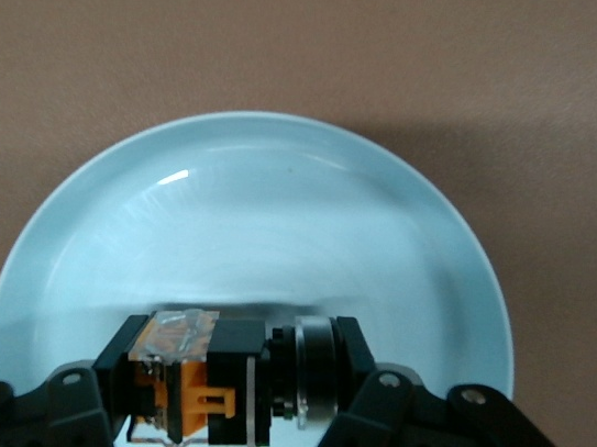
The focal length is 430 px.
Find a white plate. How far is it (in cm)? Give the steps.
Pixel: (278, 216)
Endpoints: (11, 252), (483, 253)
Size in the image = sqrt((483 - 11)**2 + (253 - 252)**2) = 472 px
Physical size ~ 16.6 cm
Distance from the camera = focal length * physical size / size in the image = 430 * 16.6 / 472 = 15.1 cm
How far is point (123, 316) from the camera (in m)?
0.161
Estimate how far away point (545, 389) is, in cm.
17.1
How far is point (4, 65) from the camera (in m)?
0.161
